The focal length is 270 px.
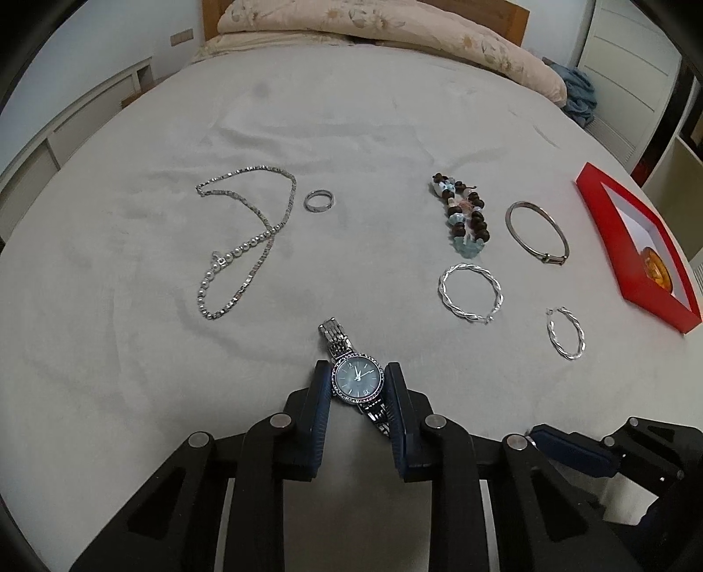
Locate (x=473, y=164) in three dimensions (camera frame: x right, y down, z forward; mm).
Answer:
(116, -134, 228)

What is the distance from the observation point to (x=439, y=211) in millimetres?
182

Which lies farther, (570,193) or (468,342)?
(570,193)

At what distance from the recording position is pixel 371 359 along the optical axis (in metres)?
0.117

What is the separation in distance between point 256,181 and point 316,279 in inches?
4.25

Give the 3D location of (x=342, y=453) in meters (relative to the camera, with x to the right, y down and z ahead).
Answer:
(-0.006, 0.065, 0.102)

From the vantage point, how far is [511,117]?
1.209 feet

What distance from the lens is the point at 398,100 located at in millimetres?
311

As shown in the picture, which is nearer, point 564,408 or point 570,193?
point 564,408

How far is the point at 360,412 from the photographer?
0.366ft

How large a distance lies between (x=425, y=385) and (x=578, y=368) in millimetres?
111

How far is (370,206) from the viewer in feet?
0.584

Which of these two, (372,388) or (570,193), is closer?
(372,388)

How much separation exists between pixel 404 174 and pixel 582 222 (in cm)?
21.0

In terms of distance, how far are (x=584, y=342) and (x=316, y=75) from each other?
56.6 centimetres

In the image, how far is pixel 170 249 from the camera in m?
0.149

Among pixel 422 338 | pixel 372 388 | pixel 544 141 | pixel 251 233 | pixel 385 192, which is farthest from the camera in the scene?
pixel 544 141

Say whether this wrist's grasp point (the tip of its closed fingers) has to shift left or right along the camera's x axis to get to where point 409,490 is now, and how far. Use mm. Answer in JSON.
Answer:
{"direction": "right", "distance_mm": 23}

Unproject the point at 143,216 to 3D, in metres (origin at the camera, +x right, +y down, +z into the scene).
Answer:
(-0.179, -0.070, 0.165)

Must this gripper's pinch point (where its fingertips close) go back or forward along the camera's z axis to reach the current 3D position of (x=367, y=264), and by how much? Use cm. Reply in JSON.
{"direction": "forward", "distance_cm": 2.2}

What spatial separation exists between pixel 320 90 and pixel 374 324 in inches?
15.04

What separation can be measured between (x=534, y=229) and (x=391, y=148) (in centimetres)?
14.8

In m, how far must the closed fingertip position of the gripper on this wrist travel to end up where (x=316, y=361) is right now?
0.022

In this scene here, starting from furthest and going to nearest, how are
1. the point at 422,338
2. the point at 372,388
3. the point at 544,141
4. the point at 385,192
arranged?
the point at 544,141 > the point at 385,192 > the point at 422,338 > the point at 372,388

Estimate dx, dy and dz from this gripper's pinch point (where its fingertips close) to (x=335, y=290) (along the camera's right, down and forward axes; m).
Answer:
(-0.011, -0.040, 0.012)

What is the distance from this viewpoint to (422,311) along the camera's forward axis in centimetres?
14.0

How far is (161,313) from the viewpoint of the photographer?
126 mm
